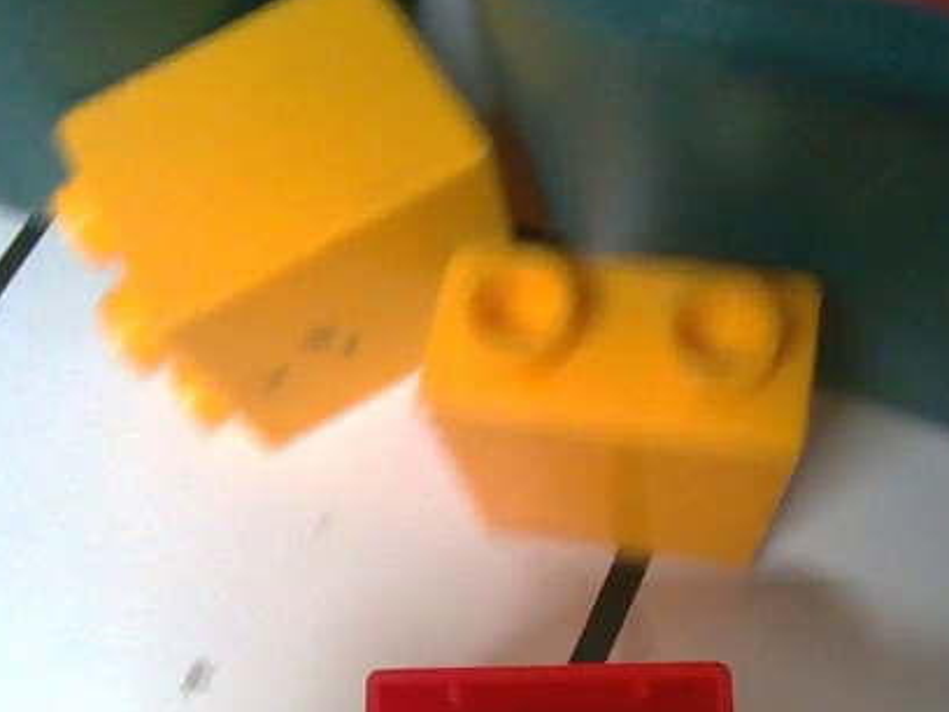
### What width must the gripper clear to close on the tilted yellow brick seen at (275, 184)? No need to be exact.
4 cm

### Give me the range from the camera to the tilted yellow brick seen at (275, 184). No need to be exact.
9 cm

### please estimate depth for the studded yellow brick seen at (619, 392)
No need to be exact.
7 cm

